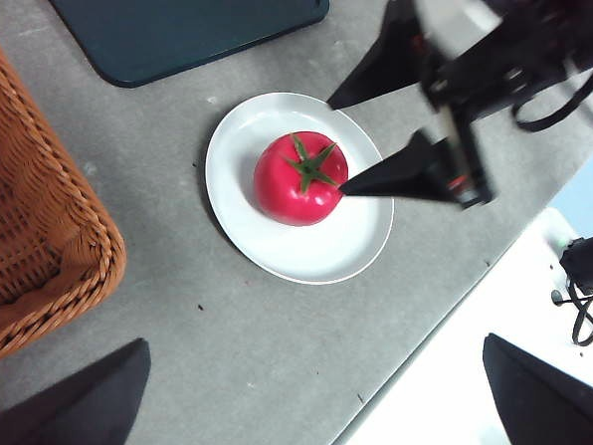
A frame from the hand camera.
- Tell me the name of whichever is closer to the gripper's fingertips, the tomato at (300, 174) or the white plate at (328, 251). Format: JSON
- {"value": "tomato"}
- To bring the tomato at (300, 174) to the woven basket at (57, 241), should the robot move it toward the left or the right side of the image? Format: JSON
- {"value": "left"}
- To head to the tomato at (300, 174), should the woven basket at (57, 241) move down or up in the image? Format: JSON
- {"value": "up"}
